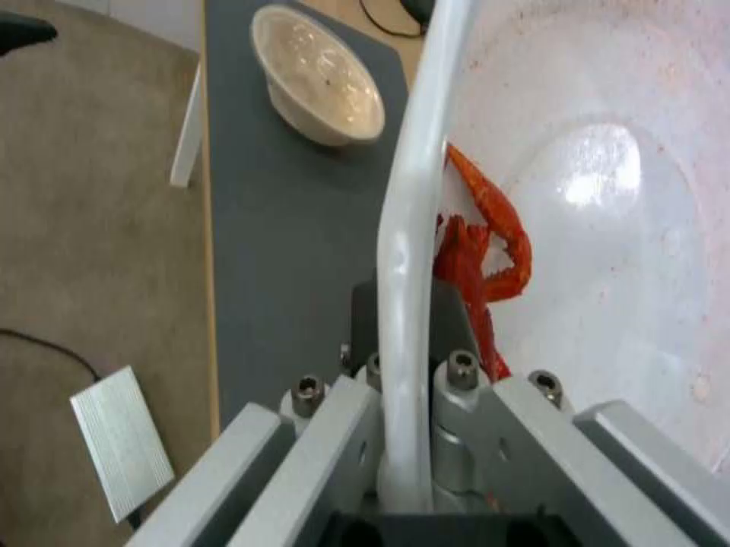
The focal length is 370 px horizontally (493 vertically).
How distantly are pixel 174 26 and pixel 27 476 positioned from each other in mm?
1169

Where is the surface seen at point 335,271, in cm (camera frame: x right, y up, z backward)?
(-4.2, 0.1, -53.0)

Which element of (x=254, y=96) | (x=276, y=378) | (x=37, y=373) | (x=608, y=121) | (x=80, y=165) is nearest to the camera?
(x=608, y=121)

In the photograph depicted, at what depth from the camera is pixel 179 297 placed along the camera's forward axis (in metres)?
1.101

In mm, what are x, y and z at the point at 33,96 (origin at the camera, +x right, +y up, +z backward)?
(-984, 394, -1087)

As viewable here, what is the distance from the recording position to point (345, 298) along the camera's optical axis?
1.718 feet

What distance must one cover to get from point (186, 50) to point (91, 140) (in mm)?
470

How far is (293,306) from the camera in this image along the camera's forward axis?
0.479m

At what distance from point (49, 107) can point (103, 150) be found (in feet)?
0.544

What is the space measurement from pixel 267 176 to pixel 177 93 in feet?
3.409

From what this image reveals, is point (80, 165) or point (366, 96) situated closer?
point (366, 96)

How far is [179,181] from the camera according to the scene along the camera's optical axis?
3.890 ft

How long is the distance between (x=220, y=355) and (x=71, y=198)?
3.128ft

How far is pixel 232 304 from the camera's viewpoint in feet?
1.449

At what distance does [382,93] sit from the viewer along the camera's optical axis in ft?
2.344

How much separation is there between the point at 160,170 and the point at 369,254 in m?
0.957

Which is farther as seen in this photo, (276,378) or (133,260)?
(133,260)

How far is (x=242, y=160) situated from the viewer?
517mm

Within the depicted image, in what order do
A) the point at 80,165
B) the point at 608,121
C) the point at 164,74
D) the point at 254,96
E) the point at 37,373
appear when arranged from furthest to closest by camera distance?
the point at 164,74 → the point at 80,165 → the point at 37,373 → the point at 254,96 → the point at 608,121

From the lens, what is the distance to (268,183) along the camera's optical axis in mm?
525

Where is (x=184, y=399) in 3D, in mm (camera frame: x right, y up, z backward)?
(-503, -264, -1020)

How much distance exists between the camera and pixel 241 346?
0.429 m
